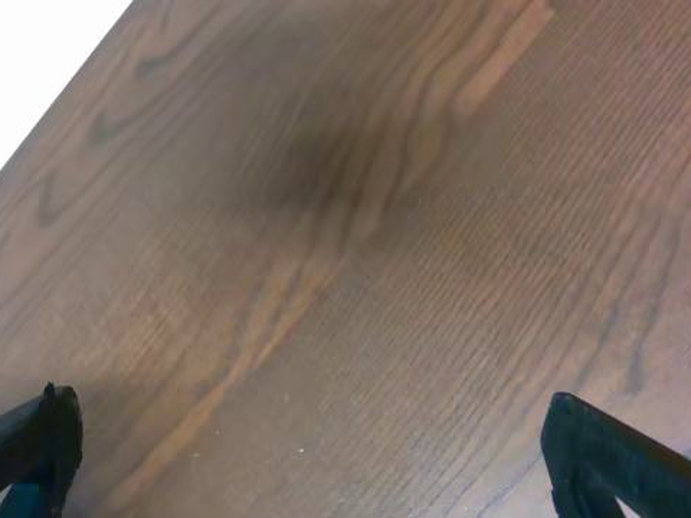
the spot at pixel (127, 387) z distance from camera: 35.5 cm.
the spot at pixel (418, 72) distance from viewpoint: 34.5 cm.
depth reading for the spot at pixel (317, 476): 30.3 cm.
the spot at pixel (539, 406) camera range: 27.8 cm.
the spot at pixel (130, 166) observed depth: 40.2 cm.
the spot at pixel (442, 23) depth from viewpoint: 34.9 cm.
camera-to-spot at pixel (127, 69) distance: 42.8 cm.
